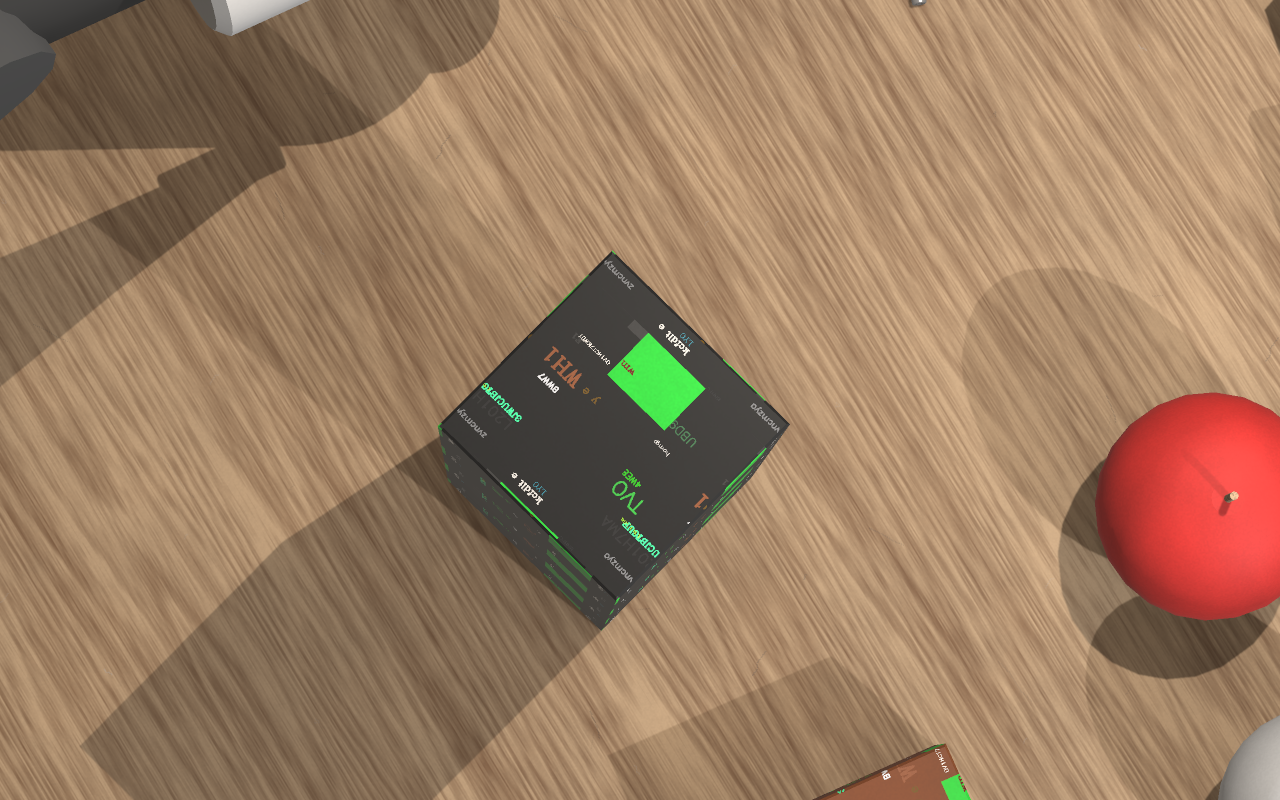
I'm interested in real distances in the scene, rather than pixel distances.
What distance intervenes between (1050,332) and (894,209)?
63 millimetres

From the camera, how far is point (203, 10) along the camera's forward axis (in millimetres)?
1005

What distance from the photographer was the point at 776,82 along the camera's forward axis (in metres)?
1.29

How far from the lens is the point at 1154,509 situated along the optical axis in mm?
1220

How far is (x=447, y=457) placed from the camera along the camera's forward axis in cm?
117.3

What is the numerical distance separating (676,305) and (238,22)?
1.043 feet

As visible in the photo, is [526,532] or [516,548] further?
[516,548]

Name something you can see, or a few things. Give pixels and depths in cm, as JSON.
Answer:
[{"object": "box", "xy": [607, 440], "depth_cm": 109.3}]

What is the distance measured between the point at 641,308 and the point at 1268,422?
0.23 meters

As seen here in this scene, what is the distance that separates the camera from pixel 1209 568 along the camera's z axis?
1.22 meters

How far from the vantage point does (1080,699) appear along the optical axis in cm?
127.2

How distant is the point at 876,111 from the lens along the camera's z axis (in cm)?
128.9

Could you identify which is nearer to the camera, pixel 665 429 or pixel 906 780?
pixel 665 429

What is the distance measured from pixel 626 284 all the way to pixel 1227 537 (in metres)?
0.23

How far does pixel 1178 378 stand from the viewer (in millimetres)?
1284

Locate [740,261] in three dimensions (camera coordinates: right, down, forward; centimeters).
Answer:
(3.2, -4.4, 128.3)

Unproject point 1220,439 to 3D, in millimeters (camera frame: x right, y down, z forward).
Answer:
(176, 12, 1221)
